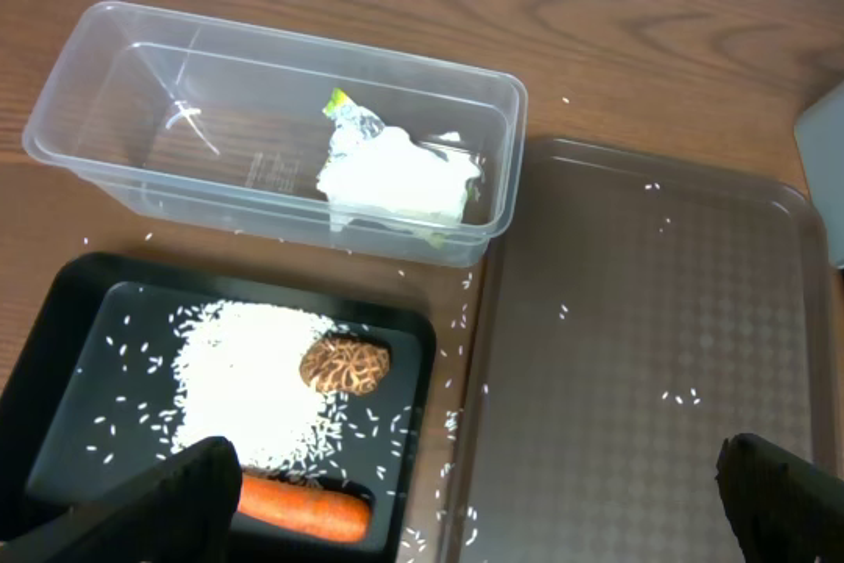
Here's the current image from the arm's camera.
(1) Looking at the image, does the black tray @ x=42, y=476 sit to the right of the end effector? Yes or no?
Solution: no
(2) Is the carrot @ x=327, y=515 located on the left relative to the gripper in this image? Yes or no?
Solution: yes
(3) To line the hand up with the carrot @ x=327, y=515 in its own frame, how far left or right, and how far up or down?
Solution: 10.1cm left; 21.1cm down
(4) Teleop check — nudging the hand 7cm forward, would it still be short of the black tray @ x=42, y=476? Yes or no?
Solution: yes
